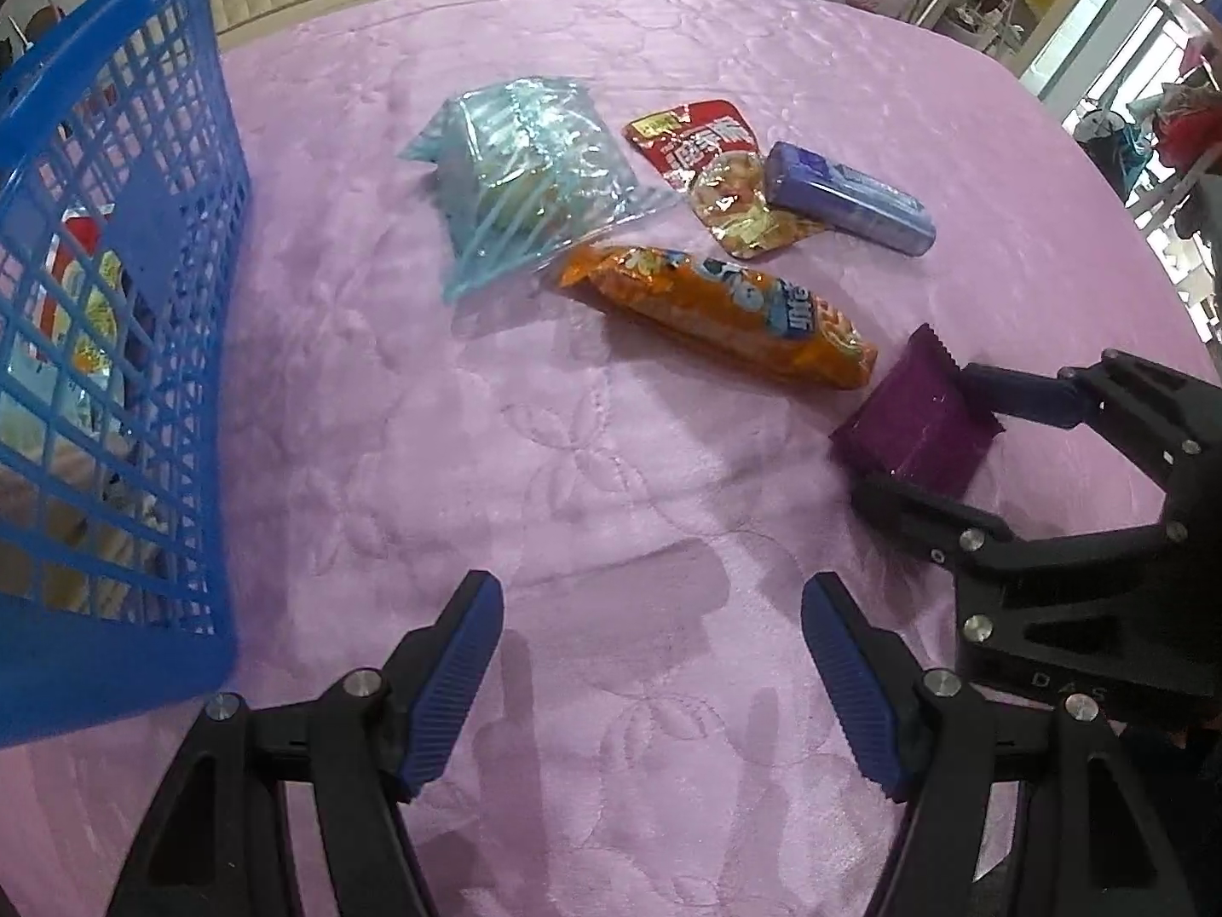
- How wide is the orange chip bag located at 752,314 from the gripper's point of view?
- 0.027m
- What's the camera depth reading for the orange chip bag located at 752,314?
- 0.160m
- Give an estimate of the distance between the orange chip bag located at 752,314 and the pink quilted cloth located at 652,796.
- 0.146m
